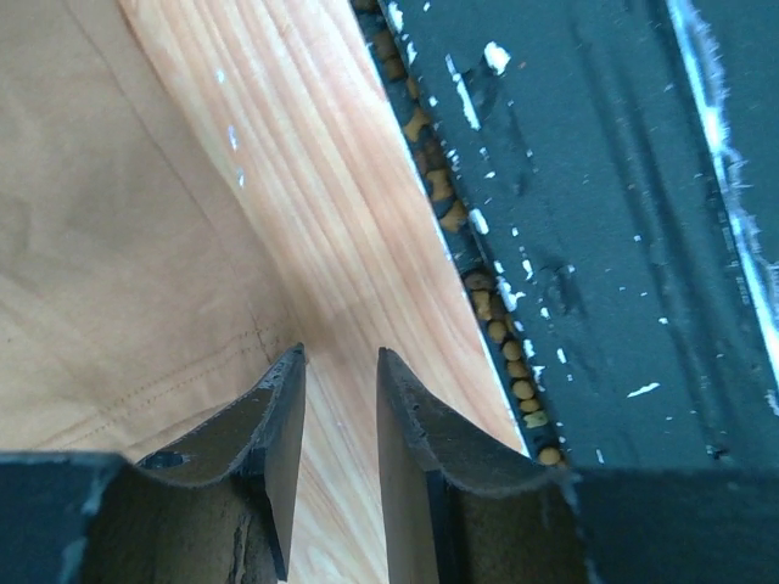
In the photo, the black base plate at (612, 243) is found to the right of the gripper.
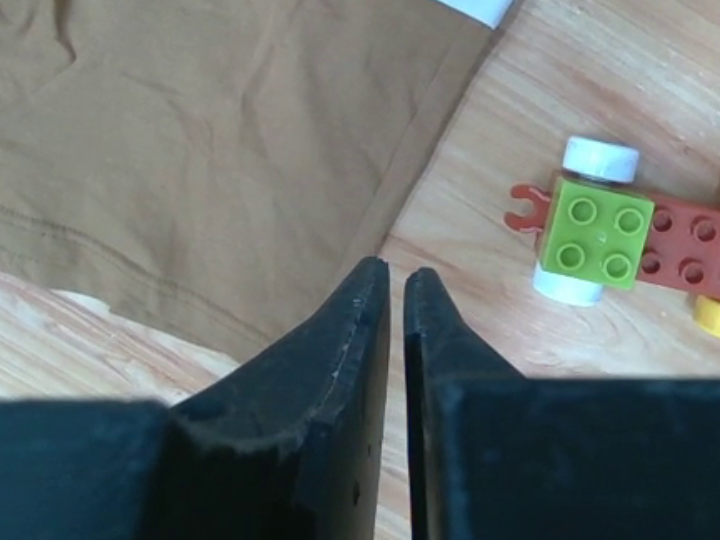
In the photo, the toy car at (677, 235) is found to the right of the gripper.
